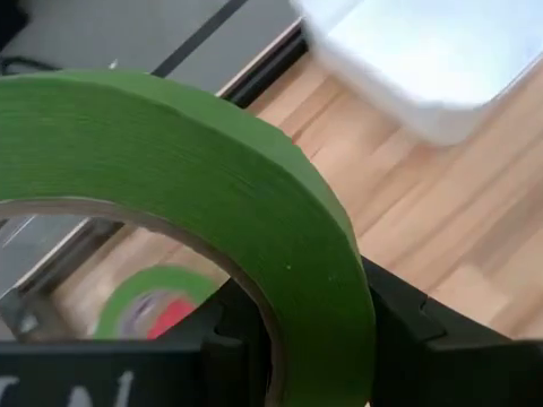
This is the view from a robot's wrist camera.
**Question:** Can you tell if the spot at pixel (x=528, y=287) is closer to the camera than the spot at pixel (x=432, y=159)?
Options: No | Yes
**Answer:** Yes

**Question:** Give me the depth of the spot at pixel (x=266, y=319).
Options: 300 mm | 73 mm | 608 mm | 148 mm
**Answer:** 73 mm

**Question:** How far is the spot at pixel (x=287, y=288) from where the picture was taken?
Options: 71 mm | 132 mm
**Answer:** 71 mm

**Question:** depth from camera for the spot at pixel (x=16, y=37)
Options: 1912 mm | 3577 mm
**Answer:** 1912 mm

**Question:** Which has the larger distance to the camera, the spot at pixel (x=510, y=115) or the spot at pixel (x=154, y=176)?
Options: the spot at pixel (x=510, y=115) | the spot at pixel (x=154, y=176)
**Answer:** the spot at pixel (x=510, y=115)

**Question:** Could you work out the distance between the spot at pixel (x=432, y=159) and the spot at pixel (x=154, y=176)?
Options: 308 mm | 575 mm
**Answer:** 308 mm

